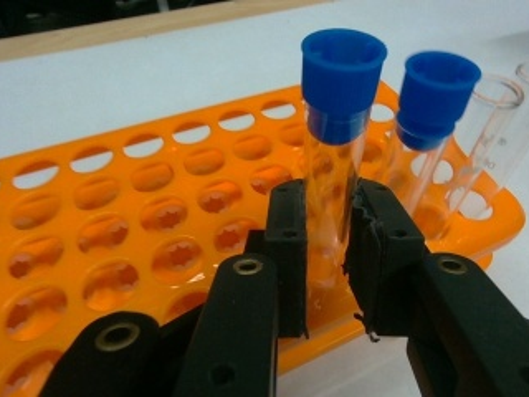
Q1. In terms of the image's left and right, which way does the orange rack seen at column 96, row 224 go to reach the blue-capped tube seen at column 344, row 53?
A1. right

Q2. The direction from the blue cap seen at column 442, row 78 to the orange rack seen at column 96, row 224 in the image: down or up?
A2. down

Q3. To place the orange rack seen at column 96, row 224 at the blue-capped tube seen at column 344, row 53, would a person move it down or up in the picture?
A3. up

